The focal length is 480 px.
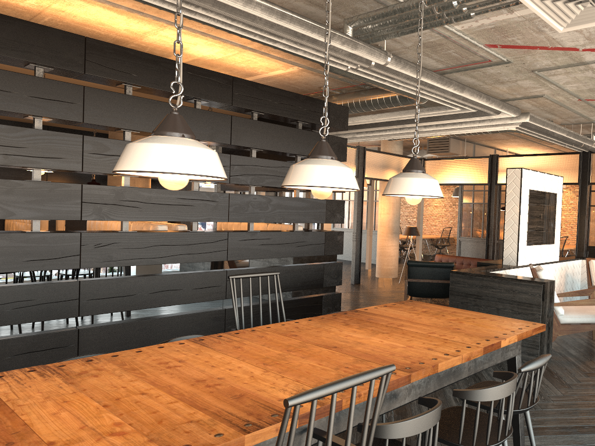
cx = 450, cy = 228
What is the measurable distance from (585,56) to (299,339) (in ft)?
12.9

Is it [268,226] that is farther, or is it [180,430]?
[268,226]

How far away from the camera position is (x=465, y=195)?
38.6 feet

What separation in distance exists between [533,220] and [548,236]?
0.57 metres

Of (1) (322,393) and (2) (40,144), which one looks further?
(2) (40,144)

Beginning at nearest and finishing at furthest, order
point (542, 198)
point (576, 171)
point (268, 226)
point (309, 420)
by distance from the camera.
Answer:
point (309, 420), point (268, 226), point (542, 198), point (576, 171)

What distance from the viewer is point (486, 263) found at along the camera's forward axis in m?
6.62

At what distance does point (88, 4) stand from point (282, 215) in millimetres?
2458

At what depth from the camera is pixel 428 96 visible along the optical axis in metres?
5.25

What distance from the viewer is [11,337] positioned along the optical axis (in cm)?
355

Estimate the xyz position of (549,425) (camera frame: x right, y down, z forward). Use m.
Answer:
(0.70, 1.40, 3.41)

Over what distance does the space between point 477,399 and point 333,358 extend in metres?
0.67

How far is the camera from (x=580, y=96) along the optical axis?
21.1 feet

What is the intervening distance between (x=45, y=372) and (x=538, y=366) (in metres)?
2.12

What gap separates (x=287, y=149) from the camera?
5.32 metres

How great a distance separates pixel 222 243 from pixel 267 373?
3.24 metres

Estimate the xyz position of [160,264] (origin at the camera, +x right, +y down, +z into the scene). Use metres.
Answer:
(-2.63, 0.33, 4.38)

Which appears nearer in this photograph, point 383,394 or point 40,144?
point 383,394

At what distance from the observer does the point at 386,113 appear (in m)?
6.45

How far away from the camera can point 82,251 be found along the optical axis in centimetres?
386

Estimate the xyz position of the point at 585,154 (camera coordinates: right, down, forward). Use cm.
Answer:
(248, -135, 892)

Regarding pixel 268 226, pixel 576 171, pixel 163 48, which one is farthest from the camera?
pixel 576 171

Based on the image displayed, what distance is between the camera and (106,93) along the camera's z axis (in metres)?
3.93
